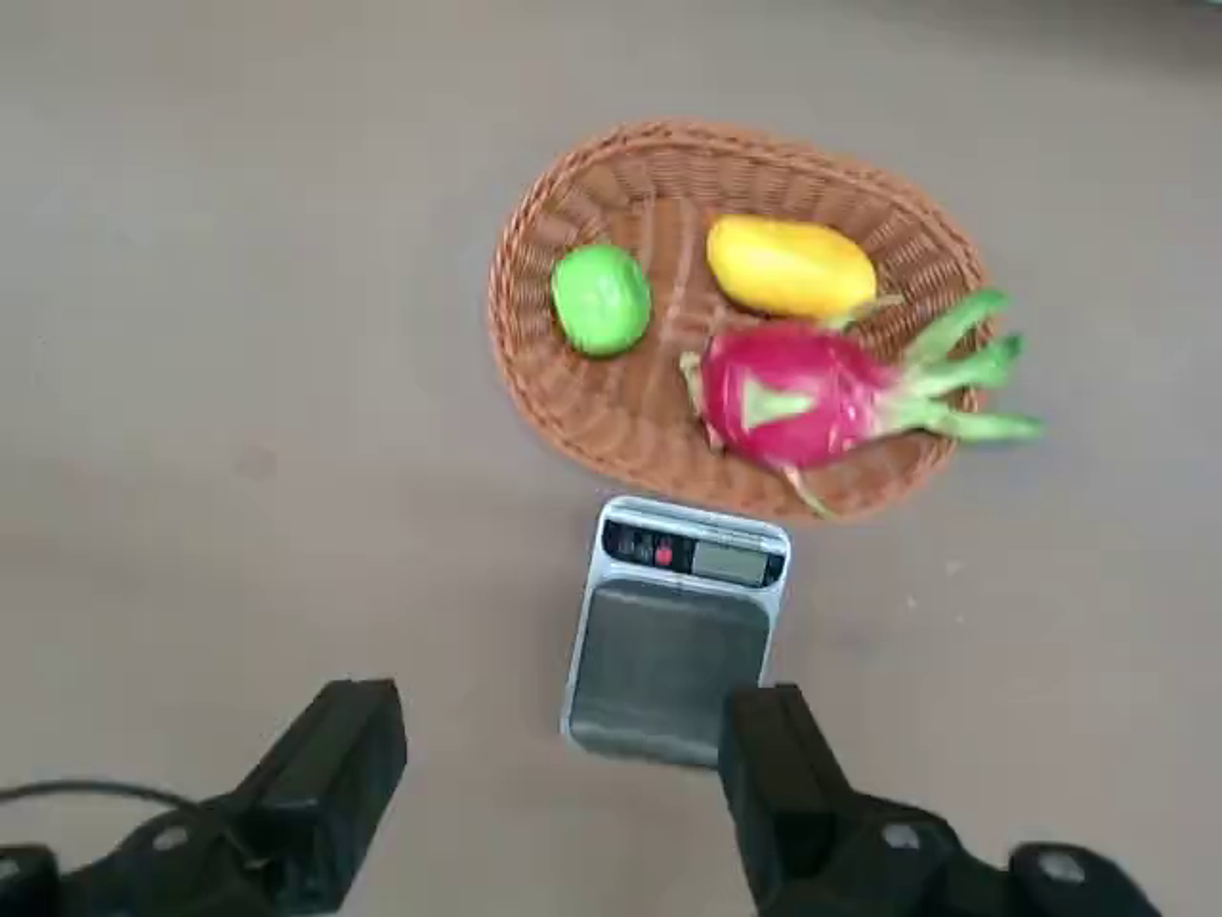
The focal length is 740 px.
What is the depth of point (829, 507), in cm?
50.9
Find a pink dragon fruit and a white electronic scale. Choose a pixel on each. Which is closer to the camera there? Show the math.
Pink dragon fruit: pixel (787, 392), depth ≈ 44.4 cm
White electronic scale: pixel (684, 583), depth ≈ 56.6 cm
Comparison: 44.4 < 56.6
Answer: pink dragon fruit
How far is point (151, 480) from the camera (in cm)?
59.1
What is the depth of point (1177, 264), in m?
0.548
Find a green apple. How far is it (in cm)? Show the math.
Position in the image: (600, 287)
Opposite edges: (586, 247), (621, 352)
Size in the image = sqrt((621 - 586)^2 + (352 - 247)^2) = 111 px
Real size ≈ 7.3 cm
Depth = focal length * real size / size in the image = 740 * 7.3 / 111 = 48.7 cm
